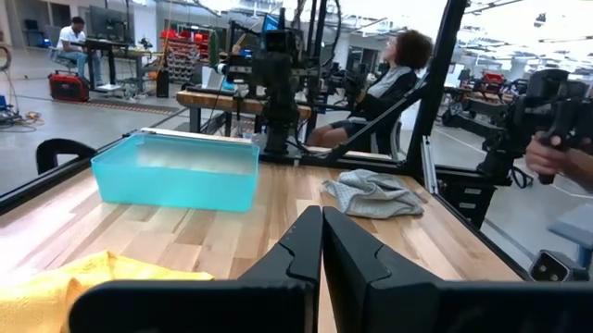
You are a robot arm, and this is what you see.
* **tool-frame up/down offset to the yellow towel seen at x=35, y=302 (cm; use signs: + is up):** -12.6
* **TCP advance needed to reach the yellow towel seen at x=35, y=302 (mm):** 90
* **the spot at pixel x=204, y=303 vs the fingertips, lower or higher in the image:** lower
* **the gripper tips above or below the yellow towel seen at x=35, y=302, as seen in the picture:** above
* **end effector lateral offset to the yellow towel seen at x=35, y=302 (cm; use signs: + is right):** -22.1
